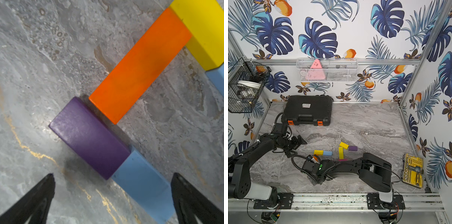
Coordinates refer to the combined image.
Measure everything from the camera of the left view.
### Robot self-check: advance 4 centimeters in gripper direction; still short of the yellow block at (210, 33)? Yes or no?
Yes

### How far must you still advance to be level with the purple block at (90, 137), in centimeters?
Around 1.4 centimeters

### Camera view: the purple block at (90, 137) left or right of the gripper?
Left

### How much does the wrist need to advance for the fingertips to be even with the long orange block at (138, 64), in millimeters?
Around 39 millimeters

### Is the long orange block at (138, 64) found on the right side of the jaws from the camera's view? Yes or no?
Yes

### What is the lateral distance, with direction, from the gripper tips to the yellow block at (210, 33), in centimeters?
Right: 7.5 centimeters

